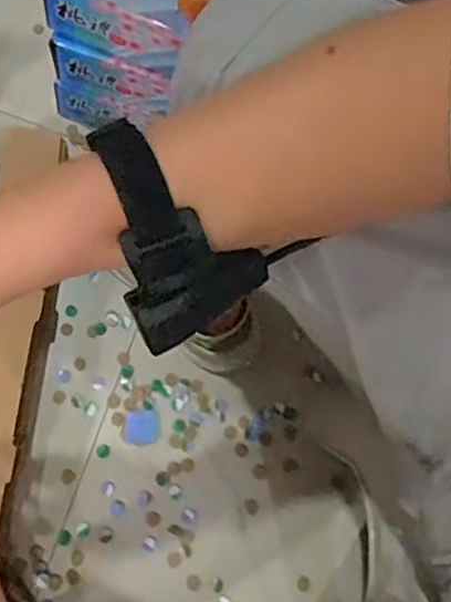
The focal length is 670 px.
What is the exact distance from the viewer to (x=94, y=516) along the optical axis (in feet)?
2.760

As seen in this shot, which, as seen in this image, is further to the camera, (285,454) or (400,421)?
(285,454)

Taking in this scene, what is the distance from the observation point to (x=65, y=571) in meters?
0.822

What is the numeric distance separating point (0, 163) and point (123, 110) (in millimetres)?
186

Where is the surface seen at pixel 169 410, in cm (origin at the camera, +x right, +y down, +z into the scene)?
(-7.4, 13.6, 88.7)

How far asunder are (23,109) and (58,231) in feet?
2.478

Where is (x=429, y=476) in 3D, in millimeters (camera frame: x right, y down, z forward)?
(145, 123, 528)

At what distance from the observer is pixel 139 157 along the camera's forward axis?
278 millimetres

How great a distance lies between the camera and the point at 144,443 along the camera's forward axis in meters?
0.871

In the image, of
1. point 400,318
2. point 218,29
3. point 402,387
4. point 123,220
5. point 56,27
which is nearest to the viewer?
point 123,220

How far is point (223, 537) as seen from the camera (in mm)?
866

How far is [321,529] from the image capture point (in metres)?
0.892

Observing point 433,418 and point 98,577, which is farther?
point 98,577

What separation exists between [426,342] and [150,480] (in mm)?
520

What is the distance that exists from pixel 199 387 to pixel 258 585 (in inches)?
9.30

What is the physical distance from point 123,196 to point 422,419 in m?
0.298

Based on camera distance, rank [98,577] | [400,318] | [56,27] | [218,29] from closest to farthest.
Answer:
[218,29] → [400,318] → [56,27] → [98,577]

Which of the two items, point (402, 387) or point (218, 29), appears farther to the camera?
point (402, 387)

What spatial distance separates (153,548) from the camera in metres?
0.847

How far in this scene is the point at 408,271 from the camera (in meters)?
0.380

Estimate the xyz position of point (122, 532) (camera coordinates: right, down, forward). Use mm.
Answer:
(-127, 272, 844)

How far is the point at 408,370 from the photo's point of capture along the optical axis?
451mm
